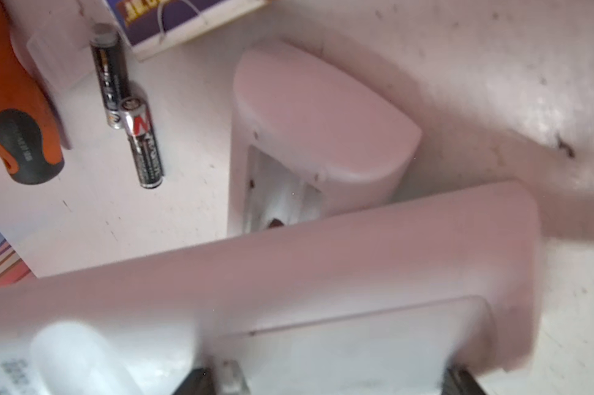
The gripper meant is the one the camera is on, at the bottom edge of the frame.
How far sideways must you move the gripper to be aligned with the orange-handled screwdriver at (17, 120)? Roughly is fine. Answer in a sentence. To line the gripper up with the orange-handled screwdriver at (17, 120), it needs to move 6 in left.
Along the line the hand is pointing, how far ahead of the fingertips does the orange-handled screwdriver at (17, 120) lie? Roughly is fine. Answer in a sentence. The orange-handled screwdriver at (17, 120) lies ahead of the gripper tips, along the gripper axis, by 5 in.
